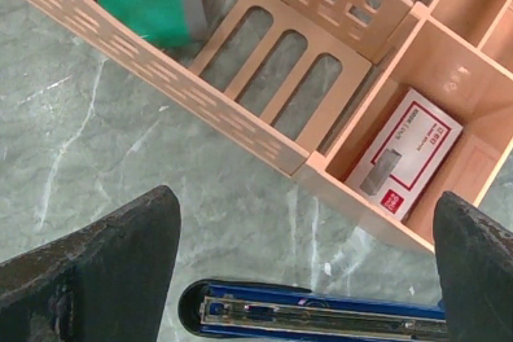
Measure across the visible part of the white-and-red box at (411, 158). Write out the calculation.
True size ≈ 3.7 cm
Endpoints: (377, 135), (433, 173)
Size in pixels = √((433 - 377)² + (173 - 135)²) = 68 px
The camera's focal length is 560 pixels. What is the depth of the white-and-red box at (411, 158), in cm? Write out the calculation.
Distance from the camera = focal length × true size / size in pixels = 560 × 3.7 / 68 = 30.5 cm
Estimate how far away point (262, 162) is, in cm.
31.0
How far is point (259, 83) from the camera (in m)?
0.316
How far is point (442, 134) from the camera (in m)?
0.310
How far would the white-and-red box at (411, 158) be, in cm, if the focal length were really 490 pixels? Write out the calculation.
Distance from the camera = focal length × true size / size in pixels = 490 × 3.7 / 68 = 26.7 cm
